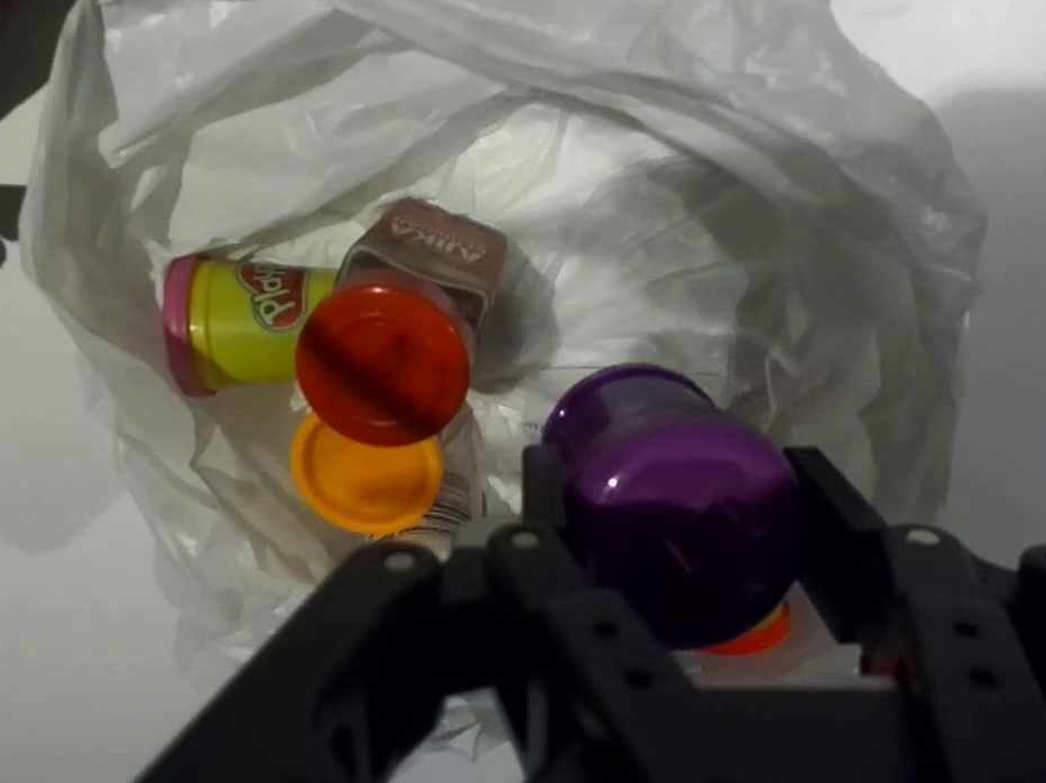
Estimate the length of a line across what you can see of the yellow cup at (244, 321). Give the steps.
Actual span ≈ 4.2 cm
Edges: (238, 383), (251, 262)
Span in pixels = √((251 − 238)² + (383 − 262)²) = 122 px
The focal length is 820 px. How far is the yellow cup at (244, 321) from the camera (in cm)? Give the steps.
Distance from the camera = focal length × actual span ÷ span in pixels = 820 × 4.2 ÷ 122 = 28.2 cm
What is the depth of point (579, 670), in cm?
8.9
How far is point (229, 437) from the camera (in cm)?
27.4
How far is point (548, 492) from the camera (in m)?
0.144
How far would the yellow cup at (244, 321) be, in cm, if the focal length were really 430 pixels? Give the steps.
Distance from the camera = focal length × actual span ÷ span in pixels = 430 × 4.2 ÷ 122 = 14.8 cm
